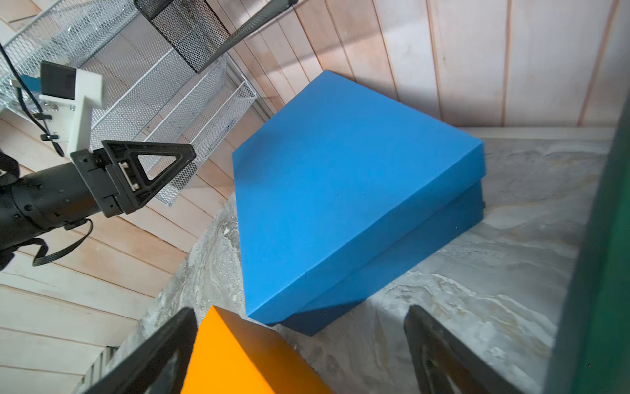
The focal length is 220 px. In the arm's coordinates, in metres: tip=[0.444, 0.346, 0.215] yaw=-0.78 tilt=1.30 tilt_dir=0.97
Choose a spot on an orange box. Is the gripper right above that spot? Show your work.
Orange box: pixel (243, 359)
Where the gripper would land: (416, 383)
Gap right in the image ~ -0.110 m
Gap up in the image ~ 0.009 m
Image right, in the arm's axes = (cos(yaw), sin(yaw)) = (cos(-0.78), sin(-0.78)) = (0.711, -0.703)
Image up, in the arm's axes = (-sin(yaw), cos(yaw)) = (0.703, 0.711)
Move = gap right * image right + gap up * image up = -0.110 * (0.711, -0.703) + 0.009 * (0.703, 0.711) = (-0.072, 0.084) m
Target = tip + move = (0.444, 0.346) + (-0.072, 0.084) = (0.372, 0.430) m
Length of the move = sqrt((-0.072)**2 + 0.084**2) = 0.111 m
Lined up (within 0.02 m)? 0.111 >= 0.02, so no
